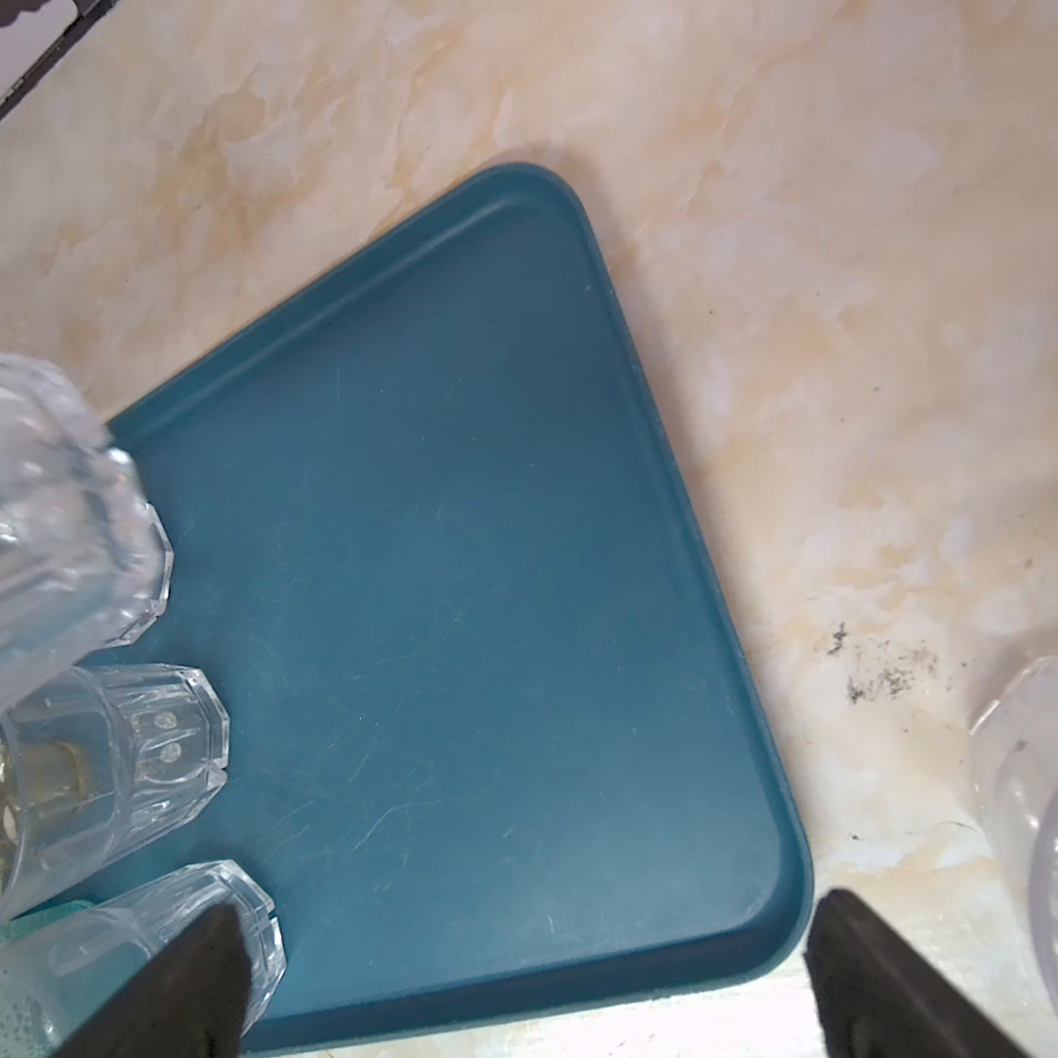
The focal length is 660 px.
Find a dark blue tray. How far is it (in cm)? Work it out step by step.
Location: (506, 811)
Edges: (252, 325), (487, 1021)
Size in pixels = sqrt((487 - 252)**2 + (1021 - 325)**2) = 735 px
Real size ~ 28.4 cm
Distance = focal length * real size / size in pixels = 660 * 28.4 / 735 = 25.5 cm
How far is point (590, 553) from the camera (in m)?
0.234
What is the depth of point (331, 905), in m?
0.272
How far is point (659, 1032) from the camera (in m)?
0.223
